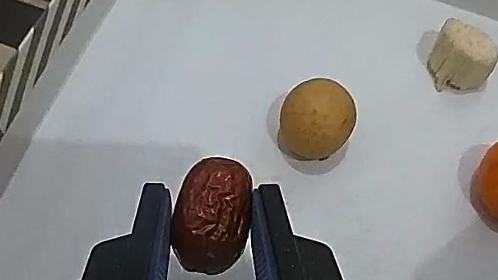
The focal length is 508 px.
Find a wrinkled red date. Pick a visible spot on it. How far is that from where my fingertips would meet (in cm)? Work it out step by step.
Where the fingertips would meet: at (207, 214), depth ≈ 13.1 cm
Wrinkled red date: at (212, 216), depth ≈ 11.5 cm
Ahead = object depth - fingertip depth = 11.5 - 13.1 = -1.6 cm
Right of the fingertips ≈ 0.1 cm
Down from the fingertips ≈ -0.4 cm
Straight-line distance = √(ahead² + right² + down²) = √((-1.6)² + 0.1² + (-0.4)²) = 1.7 cm
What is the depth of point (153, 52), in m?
0.20
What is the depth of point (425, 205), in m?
0.17
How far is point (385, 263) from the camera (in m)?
0.16
